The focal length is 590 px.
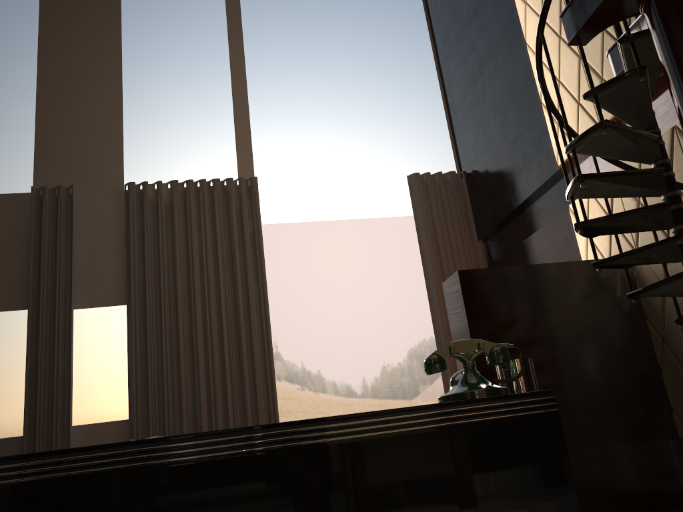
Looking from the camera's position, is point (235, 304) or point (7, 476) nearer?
point (7, 476)

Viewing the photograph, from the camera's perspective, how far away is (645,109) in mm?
2785

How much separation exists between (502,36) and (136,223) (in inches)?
156

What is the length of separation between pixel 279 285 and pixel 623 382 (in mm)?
3841

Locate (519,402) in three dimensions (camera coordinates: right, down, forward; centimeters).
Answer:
(35, 29, 116)

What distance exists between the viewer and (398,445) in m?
1.10

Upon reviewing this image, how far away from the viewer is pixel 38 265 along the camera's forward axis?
18.3ft

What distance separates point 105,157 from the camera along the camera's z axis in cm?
610

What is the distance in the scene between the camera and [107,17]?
261 inches

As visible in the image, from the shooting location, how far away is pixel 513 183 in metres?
5.52

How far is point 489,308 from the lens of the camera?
3.68m

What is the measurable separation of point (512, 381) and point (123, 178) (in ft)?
18.3

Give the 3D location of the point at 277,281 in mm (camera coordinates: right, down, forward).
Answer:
(-720, 280, 6615)

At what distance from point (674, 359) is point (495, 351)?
9.63 ft

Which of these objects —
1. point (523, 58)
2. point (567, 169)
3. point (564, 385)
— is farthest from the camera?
point (523, 58)

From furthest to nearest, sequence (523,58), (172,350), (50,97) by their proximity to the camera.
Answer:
(50,97) > (172,350) > (523,58)

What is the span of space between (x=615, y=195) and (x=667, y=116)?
3.82 ft

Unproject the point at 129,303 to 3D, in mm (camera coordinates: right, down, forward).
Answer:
(-2006, 450, 5587)

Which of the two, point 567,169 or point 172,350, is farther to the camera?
point 172,350

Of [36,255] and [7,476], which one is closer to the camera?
[7,476]

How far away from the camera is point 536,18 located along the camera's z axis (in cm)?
488

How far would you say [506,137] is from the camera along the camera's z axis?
5.58 meters

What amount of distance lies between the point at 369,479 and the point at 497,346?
16.3 inches
